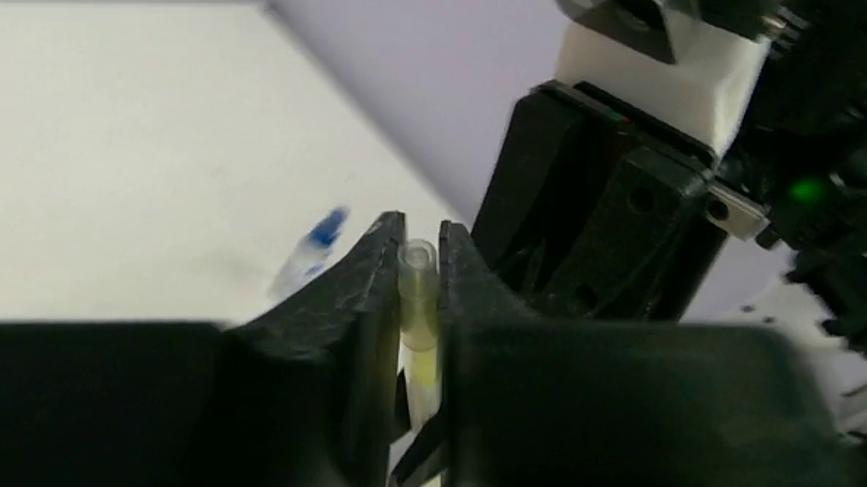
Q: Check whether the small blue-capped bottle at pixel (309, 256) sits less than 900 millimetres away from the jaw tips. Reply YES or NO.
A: YES
